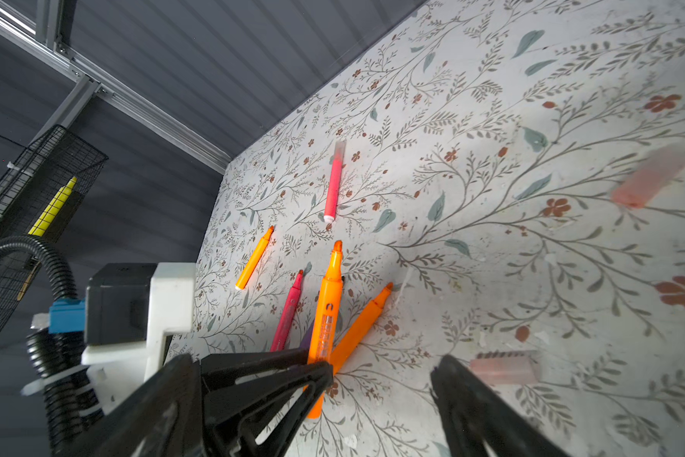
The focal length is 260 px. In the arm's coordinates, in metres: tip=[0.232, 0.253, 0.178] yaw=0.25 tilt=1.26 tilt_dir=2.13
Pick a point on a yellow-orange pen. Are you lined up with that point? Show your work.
Yellow-orange pen: pixel (262, 244)
Going straight down, the gripper lands at: (467, 402)
Offset right in the picture ≈ -0.256 m
Offset up in the picture ≈ 0.240 m
Picture right, in the arm's axes = (cos(yaw), sin(yaw)) = (cos(0.25), sin(0.25)) = (0.969, 0.247)
Picture up, in the arm's axes = (-sin(yaw), cos(yaw)) = (-0.247, 0.969)
Move = offset right × picture right + offset up × picture up = -0.256 × (0.969, 0.247) + 0.240 × (-0.247, 0.969) = (-0.307, 0.169) m
Goal = tip + move = (0.232, 0.253) + (-0.307, 0.169) = (-0.075, 0.422) m
Length of the move = √((-0.307)² + 0.169²) = 0.350 m
Lined up (within 0.02 m)? 0.350 ≥ 0.02, so no
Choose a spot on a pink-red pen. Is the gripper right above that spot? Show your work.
Pink-red pen: pixel (293, 297)
Going straight down, the gripper lands at: (467, 402)
Offset right in the picture ≈ -0.176 m
Offset up in the picture ≈ 0.124 m
Picture right, in the arm's axes = (cos(yaw), sin(yaw)) = (cos(0.25), sin(0.25)) = (0.969, 0.247)
Picture up, in the arm's axes = (-sin(yaw), cos(yaw)) = (-0.247, 0.969)
Move = offset right × picture right + offset up × picture up = -0.176 × (0.969, 0.247) + 0.124 × (-0.247, 0.969) = (-0.201, 0.077) m
Goal = tip + move = (0.232, 0.253) + (-0.201, 0.077) = (0.031, 0.330) m
Length of the move = √((-0.201)² + 0.077²) = 0.215 m
Lined up (within 0.02 m)? 0.215 ≥ 0.02, so no
